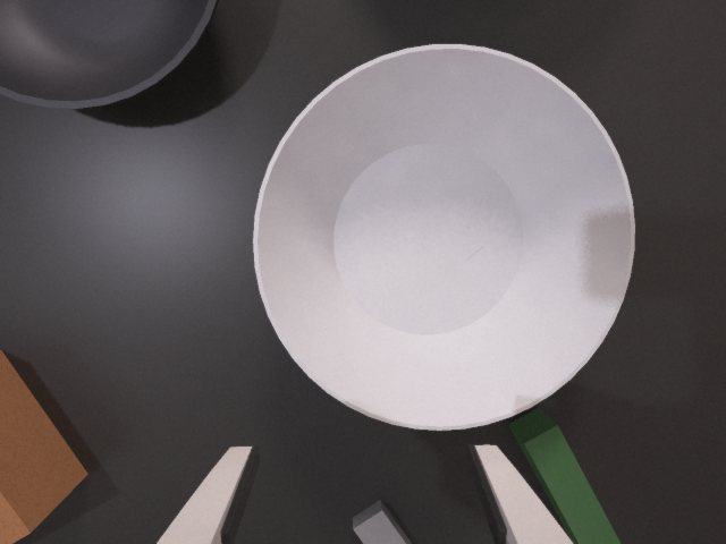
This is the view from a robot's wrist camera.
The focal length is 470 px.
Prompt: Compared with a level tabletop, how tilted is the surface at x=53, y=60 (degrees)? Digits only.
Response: 35

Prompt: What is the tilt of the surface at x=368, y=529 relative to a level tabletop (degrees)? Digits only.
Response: 0

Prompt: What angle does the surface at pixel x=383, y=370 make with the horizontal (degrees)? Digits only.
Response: 52

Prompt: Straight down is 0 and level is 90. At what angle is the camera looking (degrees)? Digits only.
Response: 7

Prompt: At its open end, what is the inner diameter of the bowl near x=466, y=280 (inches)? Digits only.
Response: 6.4

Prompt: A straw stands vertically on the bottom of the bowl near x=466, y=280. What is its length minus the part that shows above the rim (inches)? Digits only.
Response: 1.6

